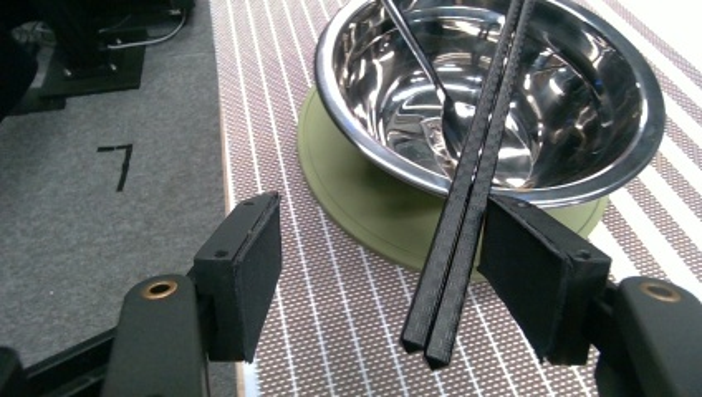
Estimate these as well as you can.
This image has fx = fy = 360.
<question>What's the range from the camera to pixel x=227, y=356 (cm)? Just the number.</question>
<answer>7.0</answer>
<question>Which sits further from the lens, pixel x=489, y=27 or pixel x=636, y=139?</question>
<answer>pixel x=489, y=27</answer>
<question>What distance is pixel x=138, y=129 from the camera at (cm)? Just the number.</question>
<answer>105.7</answer>
<question>I'm trying to figure out if pixel x=444, y=374 or pixel x=346, y=57 is closer to the camera. Which?</question>
<answer>pixel x=444, y=374</answer>
<question>Pixel x=32, y=68 is how far from pixel x=227, y=356 (cm)? Just the number.</question>
<answer>128.1</answer>
<question>From the camera, how far is pixel x=32, y=68 (cm)? Just the number.</question>
<answer>96.4</answer>
<question>what's the real distance pixel x=138, y=129 to pixel x=346, y=57
[cm] Just the number.</question>
<answer>110.2</answer>
